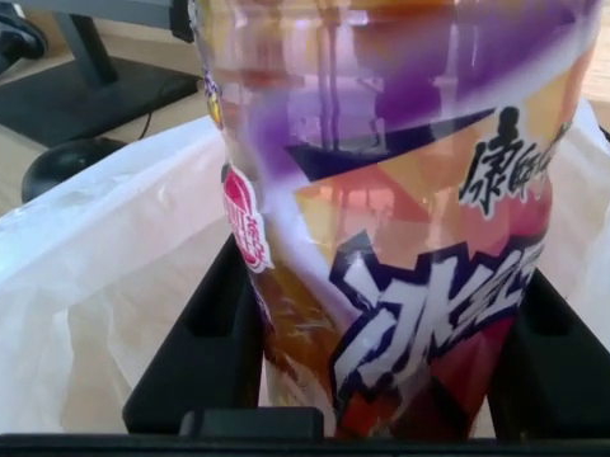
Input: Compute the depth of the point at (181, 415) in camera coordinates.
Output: ~2.6in
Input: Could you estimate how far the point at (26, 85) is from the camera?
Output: ~20.6in
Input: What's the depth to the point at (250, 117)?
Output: ~2.5in
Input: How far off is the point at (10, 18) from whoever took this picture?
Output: ~23.9in
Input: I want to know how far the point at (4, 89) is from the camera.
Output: ~20.4in
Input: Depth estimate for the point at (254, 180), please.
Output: ~2.7in
